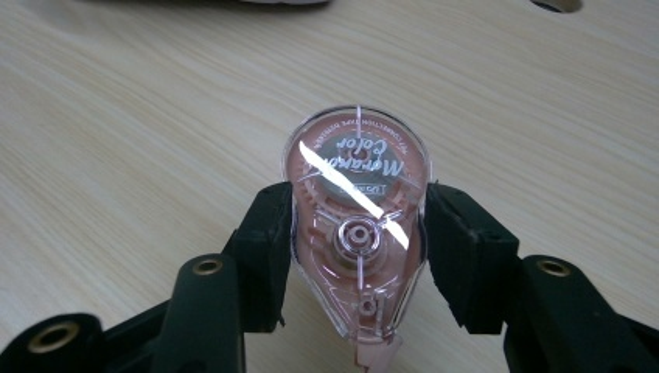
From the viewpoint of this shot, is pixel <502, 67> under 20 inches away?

Yes.

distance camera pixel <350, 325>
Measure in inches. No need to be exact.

3 inches.

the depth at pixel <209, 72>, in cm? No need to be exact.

22 centimeters.

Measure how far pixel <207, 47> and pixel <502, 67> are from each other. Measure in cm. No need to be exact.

21 centimeters.

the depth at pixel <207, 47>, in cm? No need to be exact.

23 centimeters.

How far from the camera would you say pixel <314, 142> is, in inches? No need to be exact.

4 inches.

